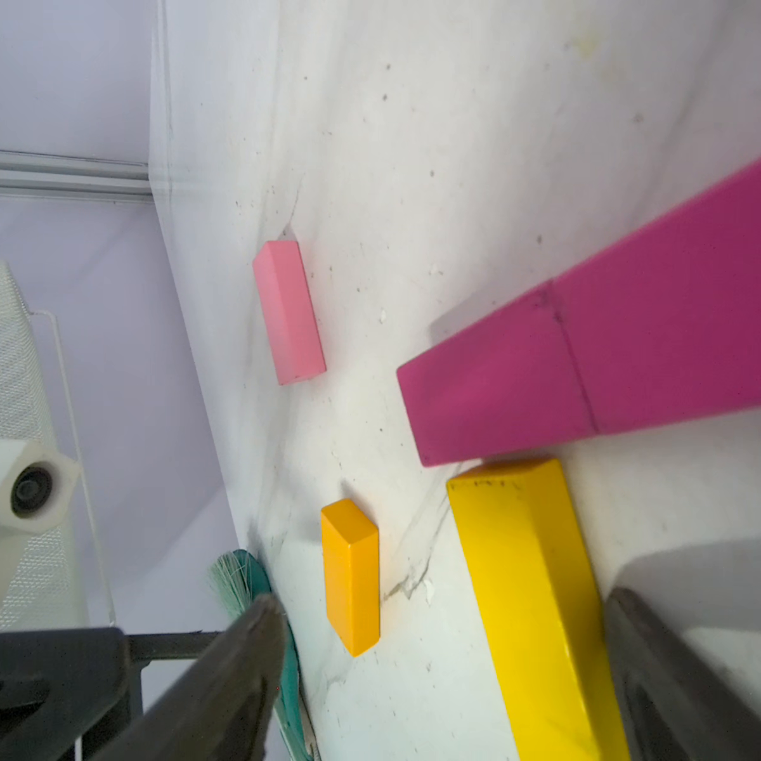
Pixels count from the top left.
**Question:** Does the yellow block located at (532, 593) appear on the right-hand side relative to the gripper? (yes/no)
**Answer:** Yes.

